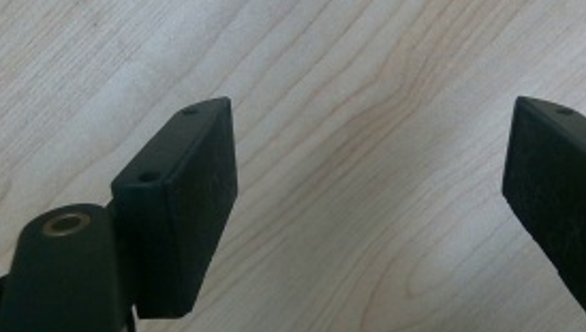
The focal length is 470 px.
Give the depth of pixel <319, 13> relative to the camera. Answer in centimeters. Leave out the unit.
16.3
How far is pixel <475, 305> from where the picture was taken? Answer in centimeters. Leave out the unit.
16.3
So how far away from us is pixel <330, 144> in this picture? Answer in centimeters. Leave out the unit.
16.6
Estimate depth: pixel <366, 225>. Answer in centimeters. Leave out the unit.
16.6
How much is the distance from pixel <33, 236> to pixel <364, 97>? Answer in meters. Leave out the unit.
0.115
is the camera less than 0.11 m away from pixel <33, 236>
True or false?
True.
